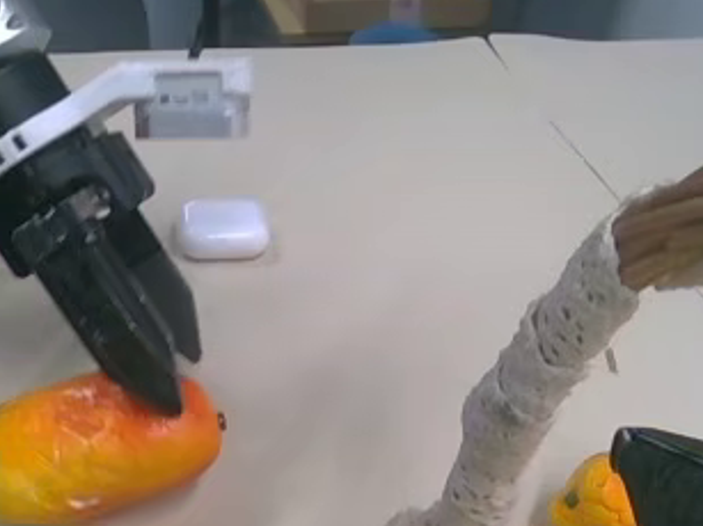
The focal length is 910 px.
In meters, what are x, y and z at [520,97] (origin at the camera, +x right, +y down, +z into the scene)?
(0.121, -0.119, 0.696)

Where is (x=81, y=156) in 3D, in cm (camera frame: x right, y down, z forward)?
(-9.3, -3.7, 30.7)

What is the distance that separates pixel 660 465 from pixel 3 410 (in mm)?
280

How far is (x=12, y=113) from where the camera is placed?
11.94 inches

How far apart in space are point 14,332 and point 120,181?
129 millimetres

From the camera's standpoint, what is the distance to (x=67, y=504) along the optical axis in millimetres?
309

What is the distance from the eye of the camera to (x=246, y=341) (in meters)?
0.430

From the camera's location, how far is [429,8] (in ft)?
3.952

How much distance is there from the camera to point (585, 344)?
176 millimetres

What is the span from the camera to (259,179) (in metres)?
0.552

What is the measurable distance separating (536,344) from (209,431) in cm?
18.7

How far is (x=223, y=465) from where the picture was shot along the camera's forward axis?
1.199ft

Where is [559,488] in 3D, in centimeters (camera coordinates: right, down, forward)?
(8.7, 9.5, 38.3)

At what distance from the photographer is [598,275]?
0.167 meters

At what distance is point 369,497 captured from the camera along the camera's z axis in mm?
363

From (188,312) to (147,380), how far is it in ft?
0.189
